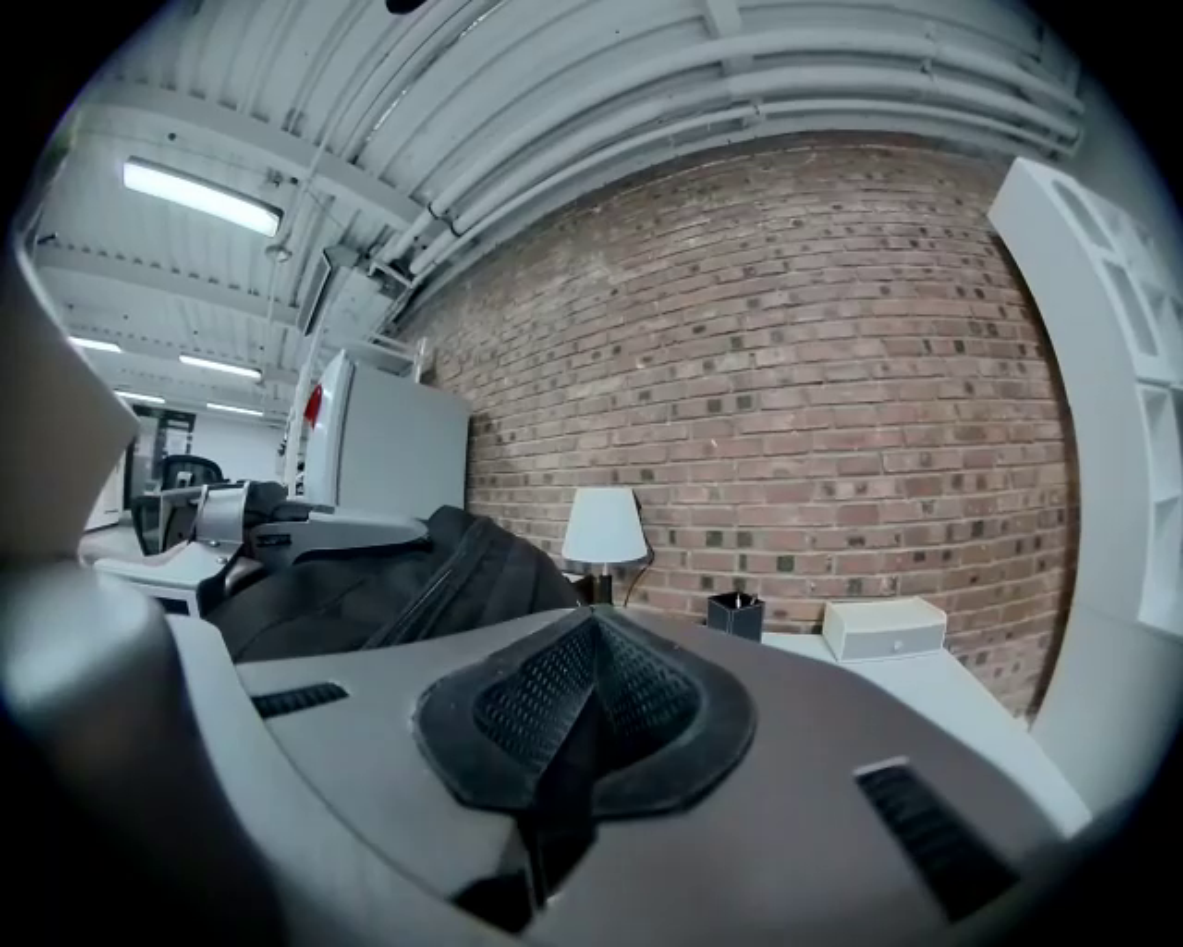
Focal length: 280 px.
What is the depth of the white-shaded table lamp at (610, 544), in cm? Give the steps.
Real size ≈ 19.7 cm
Endpoints: (564, 544), (646, 544)
Size in pixels = 646 − 564 = 82 px
Depth = focal length × real size / size in pixels = 280 × 19.7 / 82 = 67.3 cm
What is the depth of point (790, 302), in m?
0.615
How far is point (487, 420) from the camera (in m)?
1.189
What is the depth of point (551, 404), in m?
1.003
